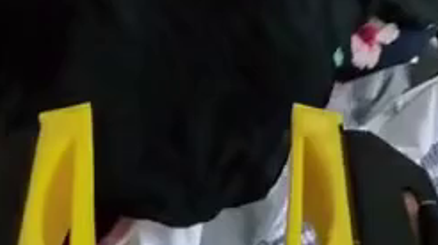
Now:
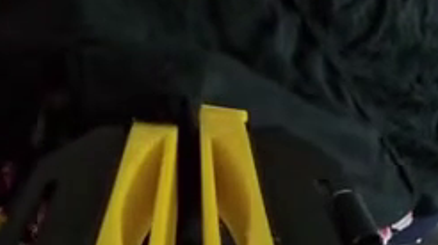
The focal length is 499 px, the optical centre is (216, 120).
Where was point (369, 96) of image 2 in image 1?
out of view
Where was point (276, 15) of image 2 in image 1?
out of view
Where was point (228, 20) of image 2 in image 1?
out of view
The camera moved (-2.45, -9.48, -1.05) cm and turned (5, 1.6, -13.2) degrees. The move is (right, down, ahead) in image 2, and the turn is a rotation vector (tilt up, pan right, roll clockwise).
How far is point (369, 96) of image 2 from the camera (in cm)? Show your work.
In image 1: out of view, so can't triangulate
Depth by eye ≈ 37.5 cm
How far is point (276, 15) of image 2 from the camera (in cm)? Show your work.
In image 1: out of view, so can't triangulate
Depth by eye ≈ 36.0 cm
